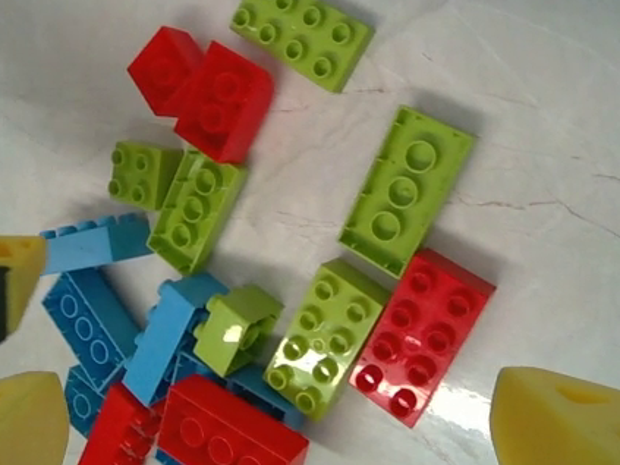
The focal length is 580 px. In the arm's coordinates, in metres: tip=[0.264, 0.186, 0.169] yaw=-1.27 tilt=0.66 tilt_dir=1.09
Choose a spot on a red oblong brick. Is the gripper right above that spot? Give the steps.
Red oblong brick: at (421, 335)
Where the gripper would land: (461, 268)
Gap right in the image ≈ -0.014 m
Gap up in the image ≈ -0.025 m
Image right, in the arm's axes = (cos(yaw), sin(yaw)) = (cos(-1.27), sin(-1.27)) = (0.296, -0.955)
Image up, in the arm's axes = (-sin(yaw), cos(yaw)) = (0.955, 0.296)
Move = gap right · image right + gap up · image up = -0.014 · (0.296, -0.955) + (-0.025) · (0.955, 0.296) = (-0.028, 0.006) m
New position = tip + move = (0.264, 0.186) + (-0.028, 0.006) = (0.236, 0.192) m
Distance to move = √((-0.028)² + 0.006²) = 0.029 m
Lined up (within 0.02 m)? 0.029 ≥ 0.02, so no
